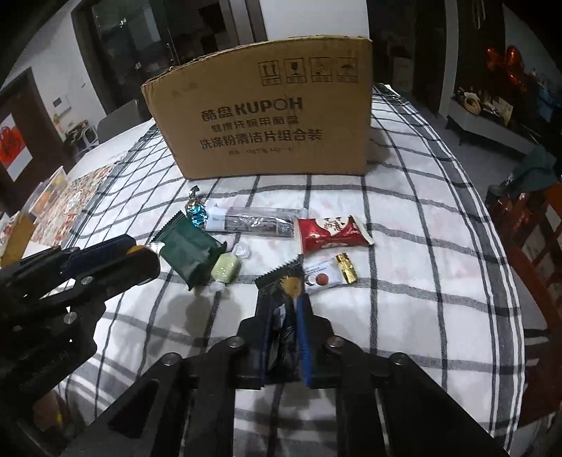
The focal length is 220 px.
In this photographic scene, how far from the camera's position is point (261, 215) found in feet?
0.630

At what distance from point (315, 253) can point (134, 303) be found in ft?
0.615

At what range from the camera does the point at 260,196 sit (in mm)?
232

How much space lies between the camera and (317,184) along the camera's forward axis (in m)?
0.230

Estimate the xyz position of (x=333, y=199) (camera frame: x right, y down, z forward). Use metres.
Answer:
(0.050, -0.043, 0.213)

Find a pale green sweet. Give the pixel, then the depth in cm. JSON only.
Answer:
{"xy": [227, 269], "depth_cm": 17.4}

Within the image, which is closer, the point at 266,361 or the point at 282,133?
the point at 266,361

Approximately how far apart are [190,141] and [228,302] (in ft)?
0.604

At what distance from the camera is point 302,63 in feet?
0.434

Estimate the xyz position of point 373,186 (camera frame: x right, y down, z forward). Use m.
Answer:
(0.097, -0.061, 0.216)

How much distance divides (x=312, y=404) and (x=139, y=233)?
0.266 meters

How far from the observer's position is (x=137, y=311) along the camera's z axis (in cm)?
17.1

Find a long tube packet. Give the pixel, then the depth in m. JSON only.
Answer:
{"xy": [253, 221], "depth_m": 0.193}

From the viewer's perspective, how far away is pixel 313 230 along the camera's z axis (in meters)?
0.173

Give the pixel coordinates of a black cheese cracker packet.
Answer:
(281, 281)

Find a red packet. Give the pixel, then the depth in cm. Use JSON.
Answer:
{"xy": [330, 234], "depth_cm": 16.9}

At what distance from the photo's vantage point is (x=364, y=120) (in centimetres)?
16.9

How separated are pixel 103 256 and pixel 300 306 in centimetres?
13.0

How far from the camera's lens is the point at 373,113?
33.2cm

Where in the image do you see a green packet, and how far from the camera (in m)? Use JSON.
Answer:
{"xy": [190, 250], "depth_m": 0.190}

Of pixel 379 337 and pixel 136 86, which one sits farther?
pixel 136 86
